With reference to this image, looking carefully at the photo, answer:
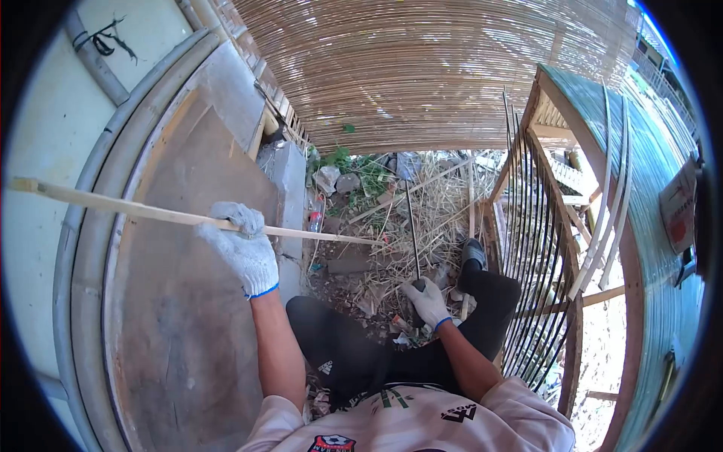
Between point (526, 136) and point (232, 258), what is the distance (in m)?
0.87

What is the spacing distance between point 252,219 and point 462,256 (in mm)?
949

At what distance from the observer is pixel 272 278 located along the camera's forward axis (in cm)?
31.8

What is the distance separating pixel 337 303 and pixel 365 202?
521 mm

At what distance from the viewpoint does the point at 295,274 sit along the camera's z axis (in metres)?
0.97

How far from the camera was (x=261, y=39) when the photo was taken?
649mm

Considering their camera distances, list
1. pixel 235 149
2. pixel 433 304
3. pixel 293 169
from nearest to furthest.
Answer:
1. pixel 433 304
2. pixel 235 149
3. pixel 293 169

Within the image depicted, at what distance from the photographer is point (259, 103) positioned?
2.826ft

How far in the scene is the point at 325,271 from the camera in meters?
1.09

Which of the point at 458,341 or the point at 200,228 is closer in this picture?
the point at 200,228

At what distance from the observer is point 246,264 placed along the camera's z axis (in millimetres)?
274

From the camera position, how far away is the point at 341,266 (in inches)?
42.65

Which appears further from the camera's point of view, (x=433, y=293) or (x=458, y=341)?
(x=433, y=293)

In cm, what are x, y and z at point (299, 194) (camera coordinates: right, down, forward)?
(-29.3, -14.1, 112.8)

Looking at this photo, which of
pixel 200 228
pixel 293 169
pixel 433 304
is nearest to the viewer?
pixel 200 228

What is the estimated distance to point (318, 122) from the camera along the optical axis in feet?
4.50

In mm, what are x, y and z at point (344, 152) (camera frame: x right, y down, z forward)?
(-75, -375, 1196)

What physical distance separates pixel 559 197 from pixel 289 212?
102.6 centimetres

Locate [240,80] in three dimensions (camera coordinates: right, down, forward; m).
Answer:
(-0.481, -0.579, 0.720)

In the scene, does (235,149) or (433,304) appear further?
(235,149)

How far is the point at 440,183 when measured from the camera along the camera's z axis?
1.18 m

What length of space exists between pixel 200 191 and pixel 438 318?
674mm

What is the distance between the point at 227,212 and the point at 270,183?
71.4cm
